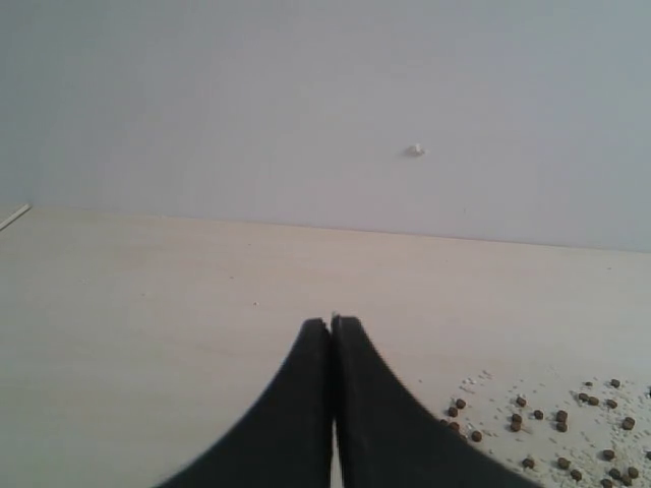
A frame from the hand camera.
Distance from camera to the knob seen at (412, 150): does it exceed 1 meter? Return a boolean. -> false
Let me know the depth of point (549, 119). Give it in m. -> around 0.65 meters
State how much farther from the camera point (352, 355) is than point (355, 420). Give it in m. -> around 0.02 meters
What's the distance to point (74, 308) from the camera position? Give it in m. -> around 0.49 meters
